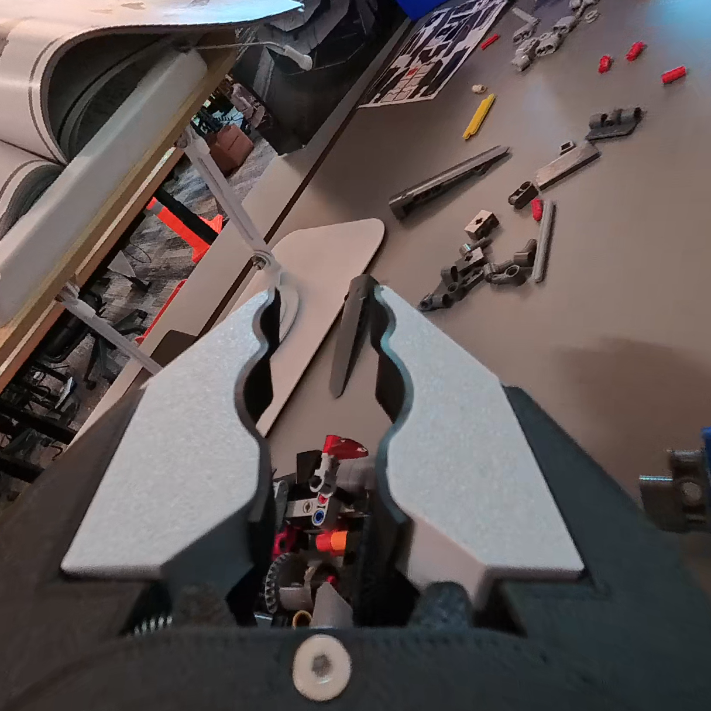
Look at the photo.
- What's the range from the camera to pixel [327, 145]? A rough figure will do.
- Close to 56 centimeters.
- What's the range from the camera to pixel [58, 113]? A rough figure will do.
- Close to 24 centimeters.
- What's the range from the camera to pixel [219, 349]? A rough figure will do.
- Close to 10 centimeters.
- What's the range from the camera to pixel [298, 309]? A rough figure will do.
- Close to 37 centimeters.
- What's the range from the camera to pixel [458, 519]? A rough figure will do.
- Close to 7 centimeters.
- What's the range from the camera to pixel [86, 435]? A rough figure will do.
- Close to 8 centimeters.
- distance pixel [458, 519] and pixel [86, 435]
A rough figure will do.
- Somewhere around 6 centimeters.
